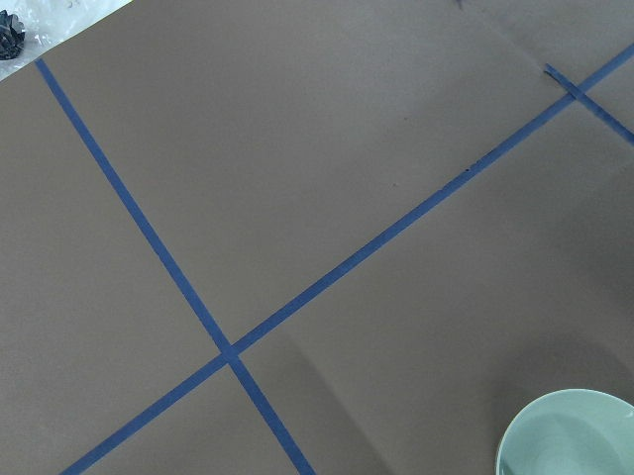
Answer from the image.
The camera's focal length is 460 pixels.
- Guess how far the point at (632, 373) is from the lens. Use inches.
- 13.9 in.
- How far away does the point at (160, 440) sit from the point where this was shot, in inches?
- 14.2 in.
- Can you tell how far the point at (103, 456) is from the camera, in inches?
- 14.2 in.
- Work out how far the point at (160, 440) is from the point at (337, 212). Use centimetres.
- 23.7 cm.
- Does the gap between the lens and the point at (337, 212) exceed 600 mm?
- No.
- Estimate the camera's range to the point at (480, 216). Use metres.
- 0.404 m.
